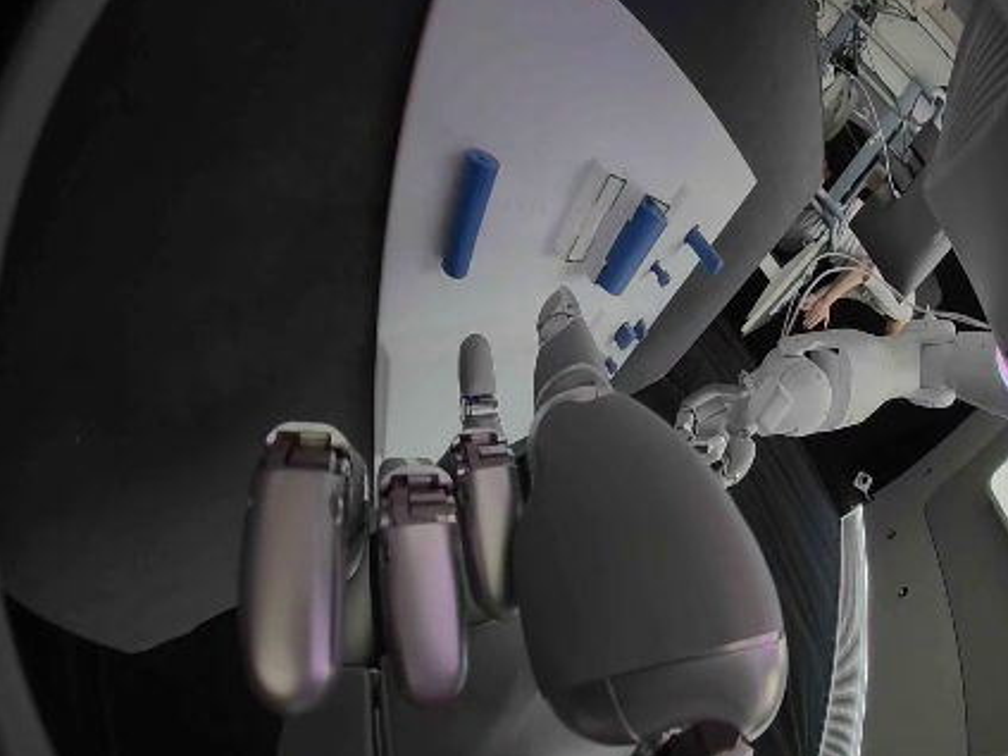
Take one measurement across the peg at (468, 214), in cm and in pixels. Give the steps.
Actual size ≈ 5.1 cm
Edges: (454, 278), (484, 150)
Size in the image = √((484 − 454)² + (278 − 150)²) = 131 px
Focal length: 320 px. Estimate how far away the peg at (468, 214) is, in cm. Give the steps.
Depth = focal length × actual size / size in the image = 320 × 5.1 / 131 = 12.5 cm
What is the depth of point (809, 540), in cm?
183.5
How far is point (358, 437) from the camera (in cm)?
23.0
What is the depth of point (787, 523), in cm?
182.7
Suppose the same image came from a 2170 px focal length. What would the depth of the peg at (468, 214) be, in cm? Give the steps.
Depth = focal length × actual size / size in the image = 2170 × 5.1 / 131 = 84.5 cm
